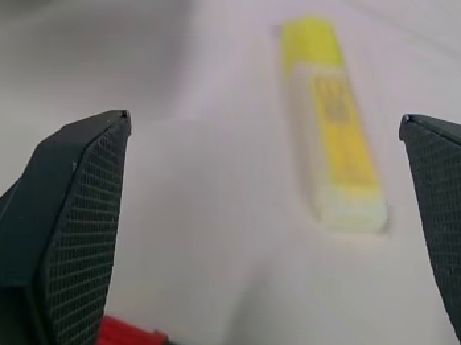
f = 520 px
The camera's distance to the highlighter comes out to 19.4 cm.
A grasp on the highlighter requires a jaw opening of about 2.8 cm.
